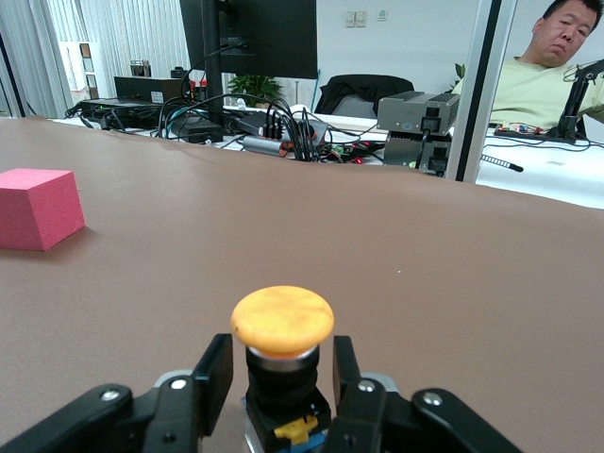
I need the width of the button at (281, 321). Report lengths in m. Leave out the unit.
0.038
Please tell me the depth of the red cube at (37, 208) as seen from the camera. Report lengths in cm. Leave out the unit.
31.5
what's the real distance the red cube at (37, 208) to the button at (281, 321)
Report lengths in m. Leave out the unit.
0.296
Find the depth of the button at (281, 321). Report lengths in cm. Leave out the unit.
12.9
